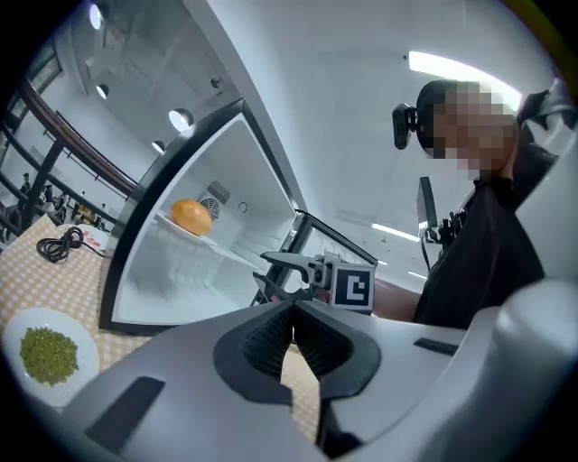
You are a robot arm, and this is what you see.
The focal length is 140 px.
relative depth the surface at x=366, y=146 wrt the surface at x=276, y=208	1.67 meters
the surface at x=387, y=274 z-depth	5.27 meters
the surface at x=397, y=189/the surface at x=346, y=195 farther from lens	the surface at x=346, y=195
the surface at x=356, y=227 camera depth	4.54 meters
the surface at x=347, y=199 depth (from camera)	3.67 meters
